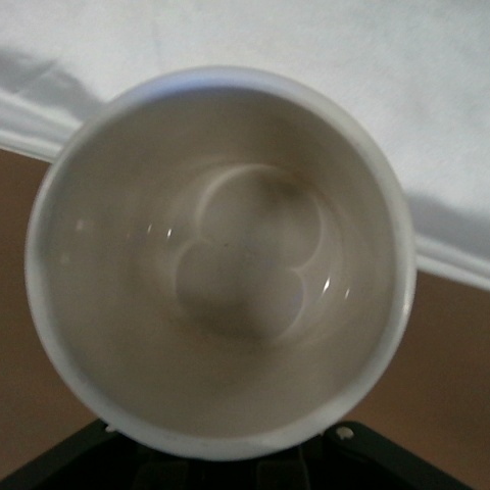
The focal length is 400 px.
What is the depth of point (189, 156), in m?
0.140
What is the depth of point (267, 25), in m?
0.259
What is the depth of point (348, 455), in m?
0.101
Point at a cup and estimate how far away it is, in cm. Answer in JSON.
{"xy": [221, 250], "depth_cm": 17.5}
